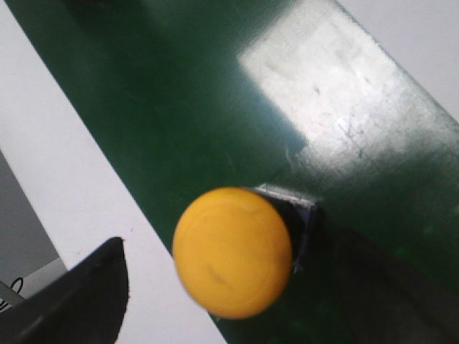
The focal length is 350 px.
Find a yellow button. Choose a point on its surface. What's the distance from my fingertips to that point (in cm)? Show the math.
Where the fingertips would meet: pixel (236, 260), depth ≈ 11.7 cm
Yellow button: pixel (232, 246), depth ≈ 10.1 cm
Forward = object depth - fingertip depth = 10.1 - 11.7 = -1.6 cm
Right of the fingertips ≈ -0.2 cm
Down from the fingertips ≈ -0.8 cm
Distance = √(forward² + right² + down²) = √((-1.6)² + (-0.2)² + (-0.8)²) = 1.8 cm
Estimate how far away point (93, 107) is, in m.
0.217
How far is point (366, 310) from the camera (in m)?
0.094
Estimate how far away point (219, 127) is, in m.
0.189
